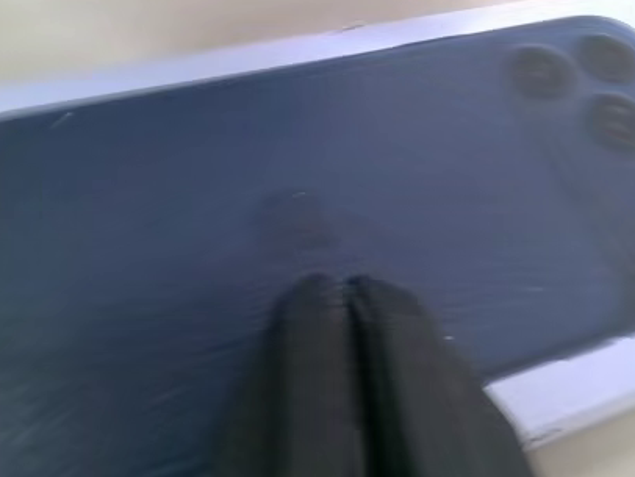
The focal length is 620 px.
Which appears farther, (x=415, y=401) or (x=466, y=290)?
(x=466, y=290)

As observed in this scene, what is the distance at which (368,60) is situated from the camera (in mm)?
141

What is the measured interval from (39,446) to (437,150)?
9.0cm

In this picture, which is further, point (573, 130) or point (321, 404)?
point (573, 130)

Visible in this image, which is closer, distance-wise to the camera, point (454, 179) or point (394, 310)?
point (394, 310)

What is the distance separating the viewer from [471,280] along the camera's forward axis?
113 mm

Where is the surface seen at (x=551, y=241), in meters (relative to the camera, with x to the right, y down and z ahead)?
(0.044, 0.001, 0.120)

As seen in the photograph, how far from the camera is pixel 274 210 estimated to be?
0.114 metres

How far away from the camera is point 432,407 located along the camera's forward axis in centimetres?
6.5

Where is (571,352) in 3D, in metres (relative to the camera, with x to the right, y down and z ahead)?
(0.044, 0.020, 0.109)

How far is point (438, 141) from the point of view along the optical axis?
0.129 meters

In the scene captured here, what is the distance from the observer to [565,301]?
0.113 meters

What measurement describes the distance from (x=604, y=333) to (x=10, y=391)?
100 millimetres

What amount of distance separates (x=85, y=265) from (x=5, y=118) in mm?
38

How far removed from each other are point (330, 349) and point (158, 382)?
3.3cm

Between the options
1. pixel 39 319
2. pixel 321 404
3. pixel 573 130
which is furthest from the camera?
pixel 573 130

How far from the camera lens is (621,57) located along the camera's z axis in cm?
16.8

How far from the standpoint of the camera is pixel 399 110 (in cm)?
13.2

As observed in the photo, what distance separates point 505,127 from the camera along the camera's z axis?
0.440ft

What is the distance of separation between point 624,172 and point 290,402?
0.102m

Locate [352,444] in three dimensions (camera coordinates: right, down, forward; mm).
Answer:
(3, 20, 61)

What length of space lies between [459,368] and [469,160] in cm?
6.6

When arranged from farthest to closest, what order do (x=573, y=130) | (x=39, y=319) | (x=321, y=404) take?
(x=573, y=130) → (x=39, y=319) → (x=321, y=404)
